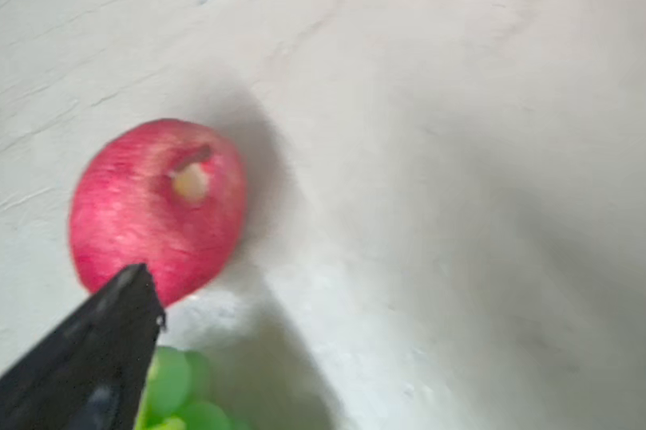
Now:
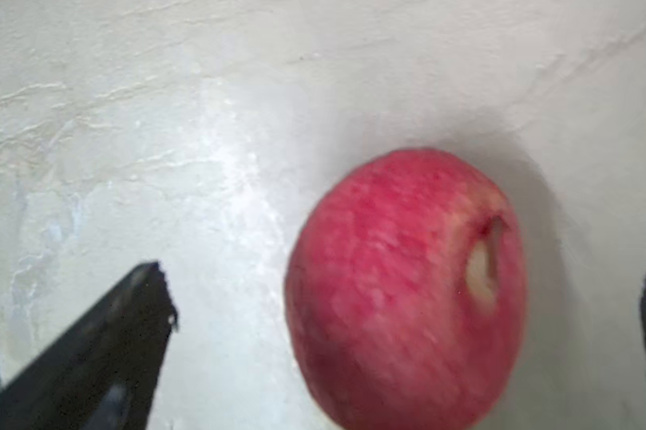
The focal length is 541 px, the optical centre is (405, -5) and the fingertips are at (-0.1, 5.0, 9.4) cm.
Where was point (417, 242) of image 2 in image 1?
[126, 164]
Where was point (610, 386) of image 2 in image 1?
[333, 254]
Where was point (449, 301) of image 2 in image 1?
[148, 193]
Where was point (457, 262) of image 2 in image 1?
[157, 171]
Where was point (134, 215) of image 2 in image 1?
out of view
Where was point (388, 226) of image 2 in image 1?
[110, 161]
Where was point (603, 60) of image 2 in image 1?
[308, 37]
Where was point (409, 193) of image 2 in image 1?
[128, 141]
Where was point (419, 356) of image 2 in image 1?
[129, 228]
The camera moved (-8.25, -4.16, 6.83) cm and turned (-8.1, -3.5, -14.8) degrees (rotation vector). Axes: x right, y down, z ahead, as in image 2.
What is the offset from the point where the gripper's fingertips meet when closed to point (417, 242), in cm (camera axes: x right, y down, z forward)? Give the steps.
Match in image 1: (126, 164)
Lens distortion: small
Corrected for the turn = (126, 164) rotated by (8.1, 3.5, 14.8) degrees = (150, 12)
Shift in x = 150 - 417 = -267 px
Pixels from centre = 150 - 405 = -255 px
Depth = (focal length * move right - pixels from centre * move ahead) / shift = (541 * (-8.25) - (-255) * 6.83) / (-267) = (-4463.25 - (-1741.65)) / (-267) = -2721.6 / (-267) = 10.2 cm
Right of the camera ~ 0.2 cm
Down from the camera ~ 4.4 cm
From the fingertips = (right, down, depth) - fingertips = (0.2, 4.4, 10.2) - (-0.1, 5.0, 9.4) = (0.3, -0.6, 0.8) cm
Between the fingers? maybe
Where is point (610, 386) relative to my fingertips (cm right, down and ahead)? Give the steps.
Match in image 1: (333, 254)
Lens distortion: small
Corrected for the turn = (333, 254) rotated by (8.1, 3.5, 14.8) degrees = (319, 144)
Shift in x = 319 - 610 = -291 px
Pixels from centre = 319 - 405 = -86 px
Depth = (focal length * move right - pixels from centre * move ahead) / shift = (541 * (-8.25) - (-86) * 6.83) / (-291) = (-4463.25 - (-587.38)) / (-291) = -3875.87 / (-291) = 13.3 cm
Right of the camera ~ 5.1 cm
Down from the camera ~ 9.0 cm
From the fingertips = (right, down, depth) - fingertips = (5.1, 9.0, 13.3) - (-0.1, 5.0, 9.4) = (5.2, 4.0, 3.9) cm
Between the fingers? no
